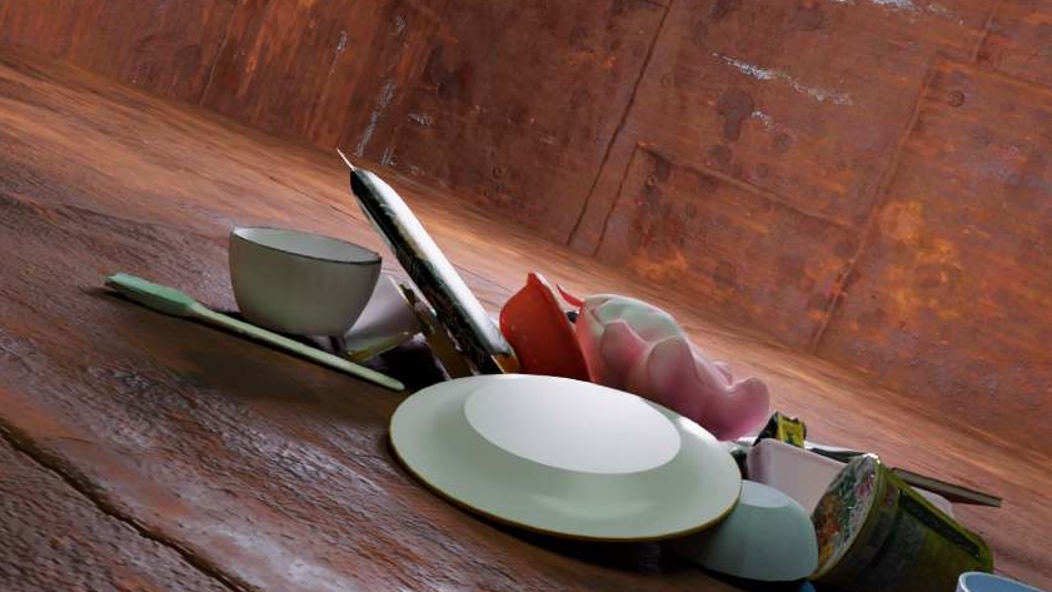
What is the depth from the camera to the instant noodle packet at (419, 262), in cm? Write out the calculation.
Opposite edges: (341, 152), (493, 373)
True size across the view ≈ 21.7 cm
Apparent size = √((493 - 341)² + (373 - 152)²) = 268 px
Focal length ≈ 1150 px
Depth = focal length × true size / apparent size = 1150 × 21.7 / 268 = 93.1 cm
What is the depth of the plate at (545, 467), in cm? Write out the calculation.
Opposite edges: (389, 423), (741, 492)
True size across the view ≈ 23.2 cm
Apparent size = √((741 - 389)² + (492 - 423)²) = 359 px
Depth = focal length × true size / apparent size = 1150 × 23.2 / 359 = 74.3 cm
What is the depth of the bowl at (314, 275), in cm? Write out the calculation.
Opposite edges: (229, 275), (380, 275)
True size across the view ≈ 11.9 cm
Apparent size = 380 - 229 = 151 px
Depth = focal length × true size / apparent size = 1150 × 11.9 / 151 = 90.6 cm
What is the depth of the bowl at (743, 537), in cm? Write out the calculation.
Opposite edges: (669, 544), (817, 545)
True size across the view ≈ 9.8 cm
Apparent size = √((817 - 669)² + (545 - 544)²) = 148 px
Depth = focal length × true size / apparent size = 1150 × 9.8 / 148 = 76.1 cm
